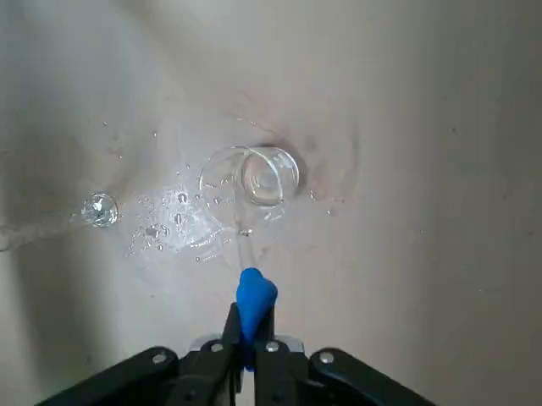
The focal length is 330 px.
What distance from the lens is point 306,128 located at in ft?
1.41

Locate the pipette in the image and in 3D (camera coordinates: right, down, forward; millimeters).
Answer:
[252, 304], at (-8, 42, 136)

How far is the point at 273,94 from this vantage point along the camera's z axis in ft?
1.41

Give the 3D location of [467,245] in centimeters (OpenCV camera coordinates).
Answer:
(24.6, 5.2, 41.0)

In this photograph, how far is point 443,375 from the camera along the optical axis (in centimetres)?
45.0

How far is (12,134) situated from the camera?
0.54m

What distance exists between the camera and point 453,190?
15.81 inches

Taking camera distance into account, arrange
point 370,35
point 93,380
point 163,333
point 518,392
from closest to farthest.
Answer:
point 93,380 < point 370,35 < point 518,392 < point 163,333

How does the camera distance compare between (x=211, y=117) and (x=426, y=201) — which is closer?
(x=426, y=201)

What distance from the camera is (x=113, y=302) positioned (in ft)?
1.84

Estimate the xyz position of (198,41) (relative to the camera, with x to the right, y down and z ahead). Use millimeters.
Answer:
(-99, -221, 441)

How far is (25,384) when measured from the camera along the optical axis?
0.65 meters

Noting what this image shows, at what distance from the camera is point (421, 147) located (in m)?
0.40

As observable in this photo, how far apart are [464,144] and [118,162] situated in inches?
18.96

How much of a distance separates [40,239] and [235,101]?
0.43 meters

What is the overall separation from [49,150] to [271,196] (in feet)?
1.24

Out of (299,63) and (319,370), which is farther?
(299,63)

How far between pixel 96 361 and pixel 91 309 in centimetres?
10.5
